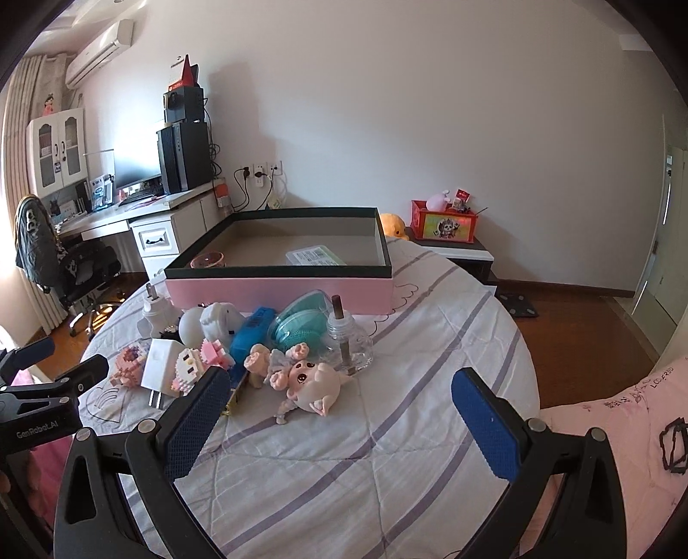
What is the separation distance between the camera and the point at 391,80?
40.75 inches

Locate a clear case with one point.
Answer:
(316, 256)

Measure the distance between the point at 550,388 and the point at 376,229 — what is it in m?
1.203

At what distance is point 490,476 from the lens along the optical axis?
12.8 centimetres

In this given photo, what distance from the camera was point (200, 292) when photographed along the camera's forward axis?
292mm

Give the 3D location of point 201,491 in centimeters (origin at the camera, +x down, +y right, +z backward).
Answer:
(13.4, -9.3, -12.4)

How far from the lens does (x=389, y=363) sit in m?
0.231

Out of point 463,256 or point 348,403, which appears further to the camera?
point 463,256

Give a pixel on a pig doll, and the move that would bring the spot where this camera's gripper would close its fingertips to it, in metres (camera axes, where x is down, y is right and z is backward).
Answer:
(308, 380), offset (0.025, -0.024, -0.054)

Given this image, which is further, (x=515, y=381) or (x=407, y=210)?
(x=407, y=210)

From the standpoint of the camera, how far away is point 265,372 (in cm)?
18.8

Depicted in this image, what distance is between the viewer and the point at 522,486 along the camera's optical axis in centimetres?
3.9

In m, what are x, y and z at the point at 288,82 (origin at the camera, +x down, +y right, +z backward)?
(-1.141, -0.274, -1.068)

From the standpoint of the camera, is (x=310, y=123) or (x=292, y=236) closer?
(x=292, y=236)

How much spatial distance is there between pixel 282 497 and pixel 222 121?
167.5 centimetres

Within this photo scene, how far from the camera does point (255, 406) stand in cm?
19.3

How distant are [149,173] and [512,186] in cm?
222.5

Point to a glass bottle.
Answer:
[344,339]

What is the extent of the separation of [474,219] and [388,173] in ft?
1.707

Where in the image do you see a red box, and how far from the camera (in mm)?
(443, 226), 1245 mm

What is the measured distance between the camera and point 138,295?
332mm
